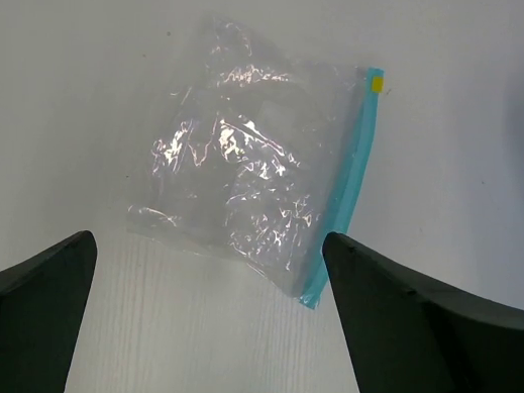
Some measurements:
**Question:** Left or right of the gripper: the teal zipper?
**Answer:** right

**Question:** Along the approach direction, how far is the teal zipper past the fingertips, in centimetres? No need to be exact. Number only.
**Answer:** 16

